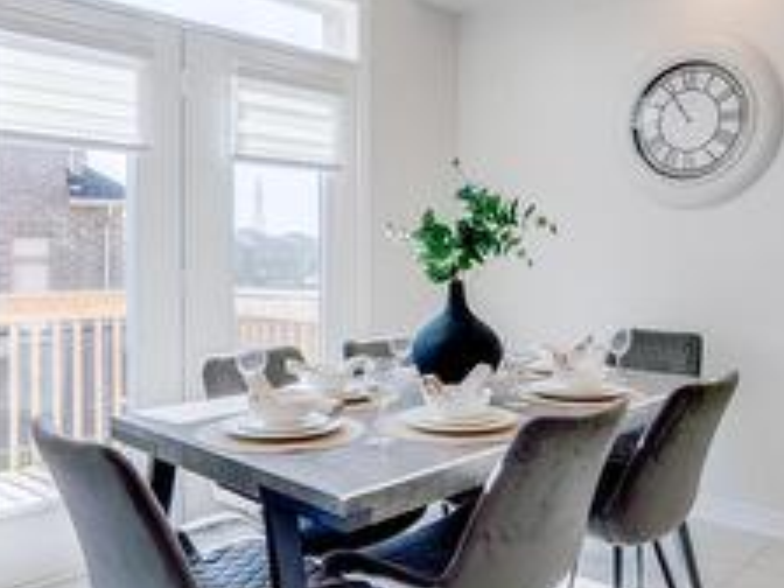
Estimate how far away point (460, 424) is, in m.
1.80
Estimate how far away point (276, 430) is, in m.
1.72
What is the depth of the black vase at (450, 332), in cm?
217.4
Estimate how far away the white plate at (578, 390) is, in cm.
214.6
